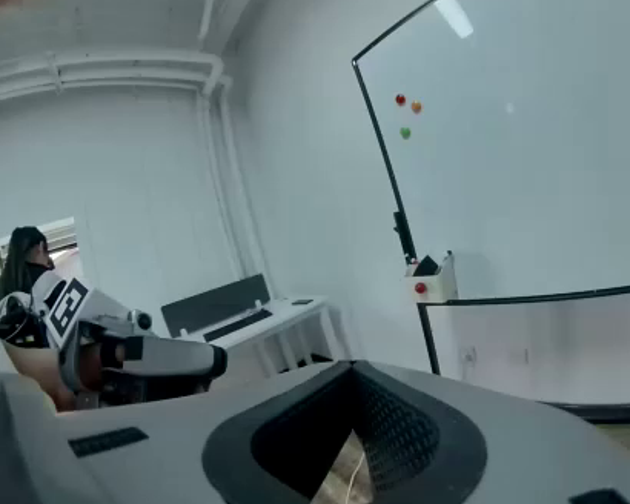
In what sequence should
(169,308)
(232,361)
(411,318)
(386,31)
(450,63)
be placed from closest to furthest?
1. (450,63)
2. (386,31)
3. (411,318)
4. (169,308)
5. (232,361)

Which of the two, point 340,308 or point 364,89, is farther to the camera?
point 340,308

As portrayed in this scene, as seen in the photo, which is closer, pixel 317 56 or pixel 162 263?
pixel 317 56

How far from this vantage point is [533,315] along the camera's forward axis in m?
0.67

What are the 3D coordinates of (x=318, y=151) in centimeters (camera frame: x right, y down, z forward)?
(1.1, -65.9, 145.2)

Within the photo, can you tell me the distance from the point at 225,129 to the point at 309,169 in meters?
1.08

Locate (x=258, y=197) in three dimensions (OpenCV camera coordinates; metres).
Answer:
(-0.522, -0.495, 2.113)

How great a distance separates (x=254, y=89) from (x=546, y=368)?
2.96 meters

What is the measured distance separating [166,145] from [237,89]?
37.95 inches

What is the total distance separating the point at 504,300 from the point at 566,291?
0.533 ft

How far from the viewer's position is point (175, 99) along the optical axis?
178.6 centimetres

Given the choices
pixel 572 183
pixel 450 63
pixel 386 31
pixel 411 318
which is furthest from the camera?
pixel 411 318

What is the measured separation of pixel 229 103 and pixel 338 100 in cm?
143.3

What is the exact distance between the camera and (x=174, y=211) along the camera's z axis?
173.4cm

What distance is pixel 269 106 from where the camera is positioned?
1.82 meters

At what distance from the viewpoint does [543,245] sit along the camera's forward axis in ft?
1.25

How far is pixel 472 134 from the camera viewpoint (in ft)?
1.49

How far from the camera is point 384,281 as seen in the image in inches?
49.97

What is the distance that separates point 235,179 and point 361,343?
5.600 ft

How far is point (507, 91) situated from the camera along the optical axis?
0.35 m

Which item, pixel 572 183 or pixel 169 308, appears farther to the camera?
pixel 169 308

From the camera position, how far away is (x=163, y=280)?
64.43 inches

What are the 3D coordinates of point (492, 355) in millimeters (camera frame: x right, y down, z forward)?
(817, 509, 845)
